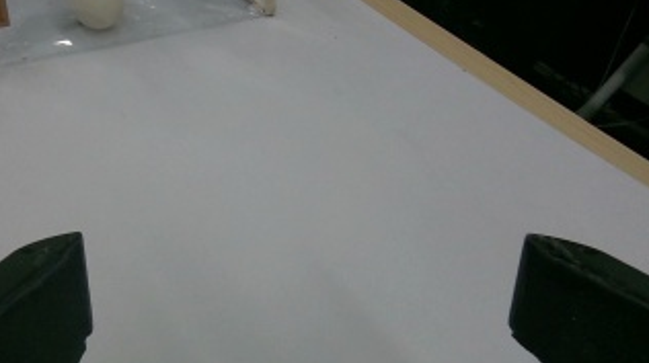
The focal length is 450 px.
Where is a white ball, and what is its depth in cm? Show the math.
Location: (95, 1)
Edge pixels: (68, 3), (122, 3)
Size in pixels = 122 - 68 = 54 px
Real size ≈ 3.7 cm
Depth = focal length * real size / size in pixels = 450 * 3.7 / 54 = 30.8 cm
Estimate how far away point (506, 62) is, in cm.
159.3
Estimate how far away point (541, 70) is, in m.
1.70
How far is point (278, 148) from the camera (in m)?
0.29
